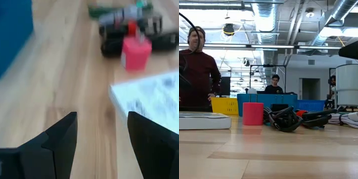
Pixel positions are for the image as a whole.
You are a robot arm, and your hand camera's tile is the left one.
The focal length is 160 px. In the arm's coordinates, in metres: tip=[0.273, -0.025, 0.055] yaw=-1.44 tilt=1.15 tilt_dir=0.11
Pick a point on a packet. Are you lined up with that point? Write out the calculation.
Packet: pixel (172, 101)
Spot straight below the gripper: (97, 160)
Offset right in the picture ≈ 0.090 m
Offset up in the picture ≈ 0.063 m
Picture right, in the arm's axes = (cos(yaw), sin(yaw)) = (cos(-1.44), sin(-1.44)) = (0.130, -0.991)
Picture up, in the arm's axes = (-sin(yaw), cos(yaw)) = (0.991, 0.130)
Move = offset right · picture right + offset up · picture up = 0.090 · (0.130, -0.991) + 0.063 · (0.991, 0.130) = (0.074, -0.081) m
Target = tip + move = (0.273, -0.025) + (0.074, -0.081) = (0.347, -0.106) m
Length of the move = √(0.074² + (-0.081)²) = 0.110 m
Lined up (within 0.02 m)? 0.110 ≥ 0.02, so no
